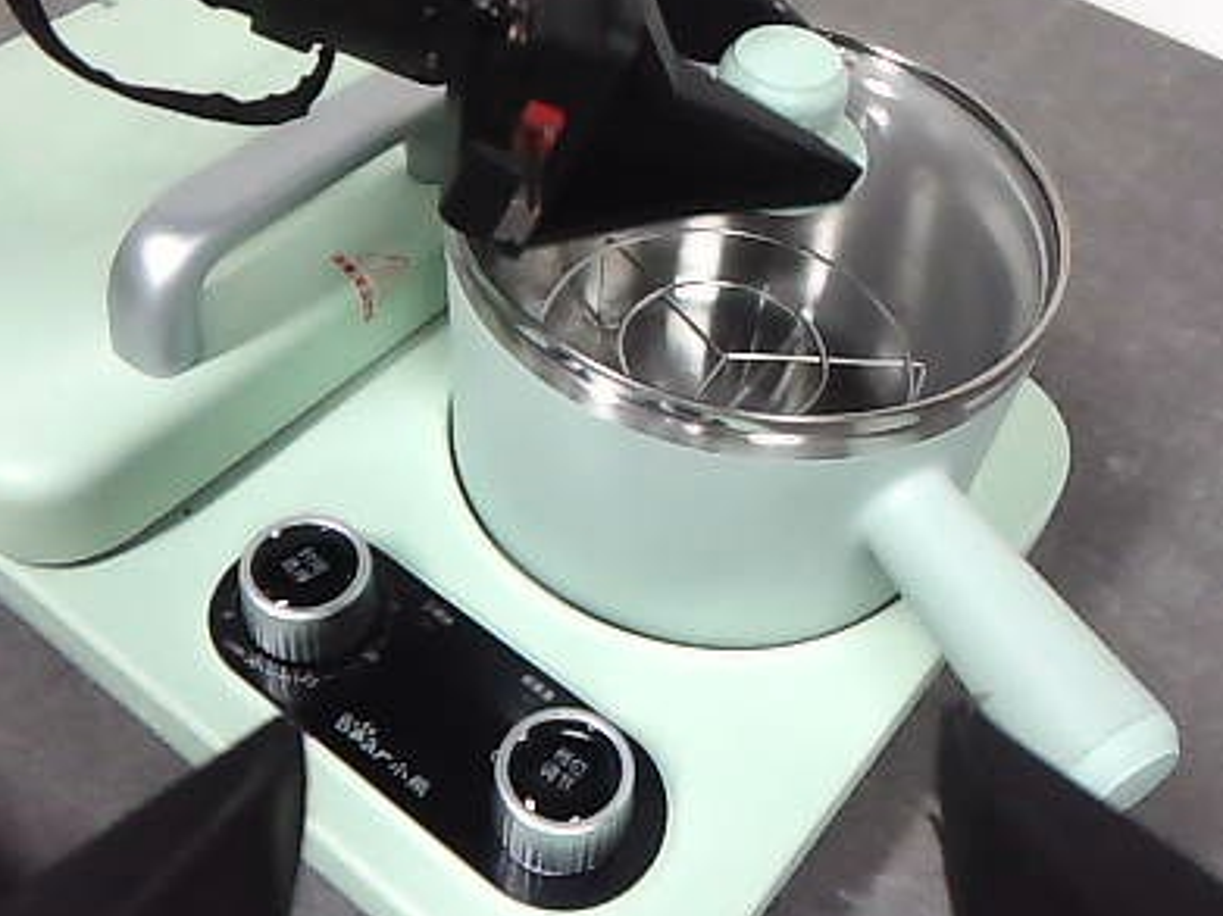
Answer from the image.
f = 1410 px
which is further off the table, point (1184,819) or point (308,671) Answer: point (308,671)
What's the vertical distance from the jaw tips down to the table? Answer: ~0.262 m
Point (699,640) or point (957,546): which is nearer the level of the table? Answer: point (699,640)
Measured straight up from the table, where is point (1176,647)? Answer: ~0.000 m
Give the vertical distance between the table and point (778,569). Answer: ~0.093 m
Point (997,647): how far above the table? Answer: ~0.117 m
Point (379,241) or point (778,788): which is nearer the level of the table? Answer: point (778,788)
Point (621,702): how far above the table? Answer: ~0.054 m
